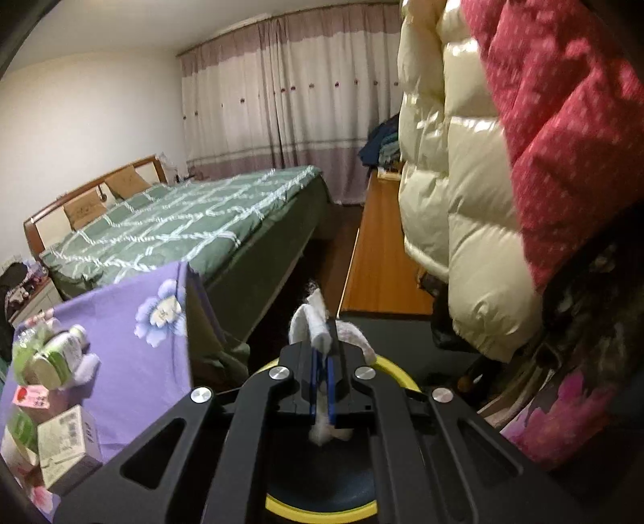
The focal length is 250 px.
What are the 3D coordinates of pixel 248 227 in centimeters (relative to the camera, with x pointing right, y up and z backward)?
(-32.0, 16.3, -108.1)

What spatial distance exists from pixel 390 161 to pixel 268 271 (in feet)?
4.332

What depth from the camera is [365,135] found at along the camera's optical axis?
2433mm

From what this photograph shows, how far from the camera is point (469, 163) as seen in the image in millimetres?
170

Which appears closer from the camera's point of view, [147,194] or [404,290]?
[404,290]

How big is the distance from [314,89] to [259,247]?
88.25 inches

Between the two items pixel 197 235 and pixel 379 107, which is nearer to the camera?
pixel 197 235

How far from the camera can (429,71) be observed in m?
0.180

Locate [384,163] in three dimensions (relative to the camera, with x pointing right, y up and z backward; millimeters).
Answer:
(523, 799, -1825)

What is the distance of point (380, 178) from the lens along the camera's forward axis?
161.2 cm

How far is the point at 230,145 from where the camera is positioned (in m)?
2.829

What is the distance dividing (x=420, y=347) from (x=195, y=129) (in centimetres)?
362.7

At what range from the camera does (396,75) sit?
2.062 m

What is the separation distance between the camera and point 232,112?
2593 millimetres

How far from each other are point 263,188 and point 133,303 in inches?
54.00

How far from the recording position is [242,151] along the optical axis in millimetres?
2841

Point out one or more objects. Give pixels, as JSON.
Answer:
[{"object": "yellow-rimmed bin", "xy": [392, 369]}, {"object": "white tissue wad", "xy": [318, 322]}]
